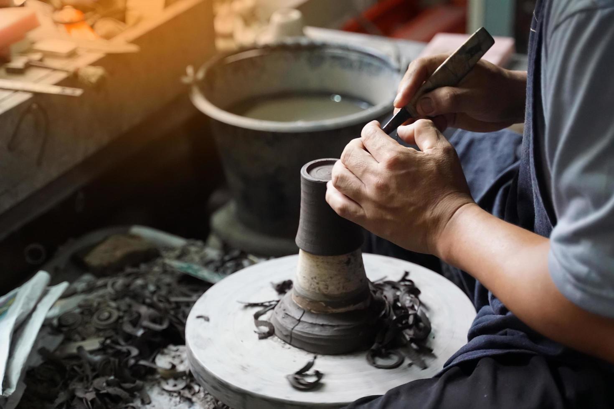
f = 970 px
In this picture, how far from the camera is the pink object at pixel x=458, y=40?
The depth is 1.56 m.

